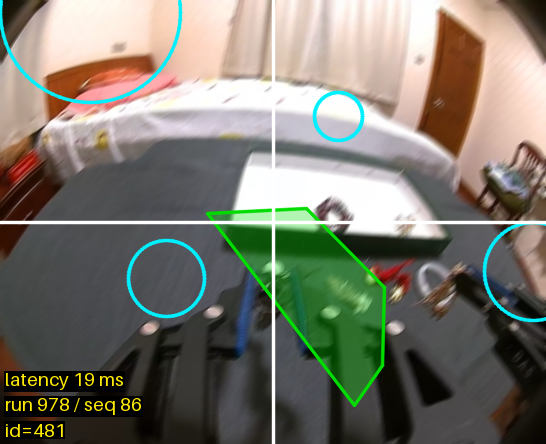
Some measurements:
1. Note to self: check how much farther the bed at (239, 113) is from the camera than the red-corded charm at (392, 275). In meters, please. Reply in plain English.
Close to 0.34 metres.
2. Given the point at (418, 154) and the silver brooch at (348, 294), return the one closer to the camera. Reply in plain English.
The nearer one is the silver brooch at (348, 294).
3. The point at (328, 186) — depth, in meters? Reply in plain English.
0.36 metres.
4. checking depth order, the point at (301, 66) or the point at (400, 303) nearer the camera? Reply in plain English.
I'd say the point at (400, 303).
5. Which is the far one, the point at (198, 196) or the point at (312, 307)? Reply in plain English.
The farther one is the point at (198, 196).
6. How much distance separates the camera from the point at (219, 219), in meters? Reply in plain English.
0.27 metres from the camera.
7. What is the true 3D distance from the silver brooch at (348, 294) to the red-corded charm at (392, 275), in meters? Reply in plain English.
Best guess: 0.07 metres.
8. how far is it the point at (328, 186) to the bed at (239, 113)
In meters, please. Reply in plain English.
I'd say 0.37 metres.
